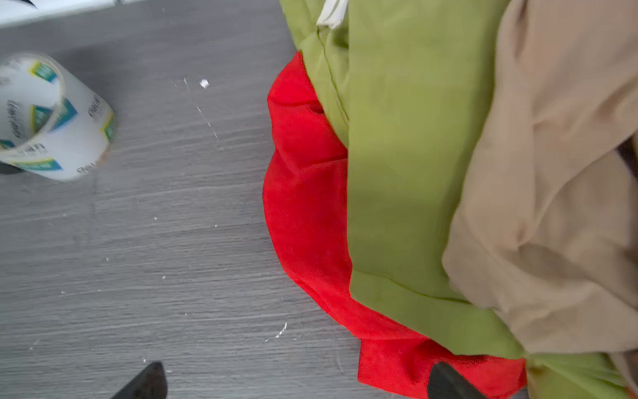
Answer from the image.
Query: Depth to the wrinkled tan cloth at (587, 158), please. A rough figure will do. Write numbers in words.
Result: one hundred thirty-three millimetres
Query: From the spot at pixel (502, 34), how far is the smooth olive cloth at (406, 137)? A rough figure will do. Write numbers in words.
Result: sixty-five millimetres
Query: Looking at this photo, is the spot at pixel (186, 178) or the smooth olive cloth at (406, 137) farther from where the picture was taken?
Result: the spot at pixel (186, 178)
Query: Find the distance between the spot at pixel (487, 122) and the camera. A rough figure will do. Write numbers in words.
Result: one hundred twenty-five millimetres
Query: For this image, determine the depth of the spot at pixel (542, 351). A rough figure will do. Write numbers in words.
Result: one hundred eighteen millimetres
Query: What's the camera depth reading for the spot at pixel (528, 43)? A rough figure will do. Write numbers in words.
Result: one hundred forty-three millimetres
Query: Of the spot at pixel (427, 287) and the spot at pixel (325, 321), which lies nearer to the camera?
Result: the spot at pixel (427, 287)
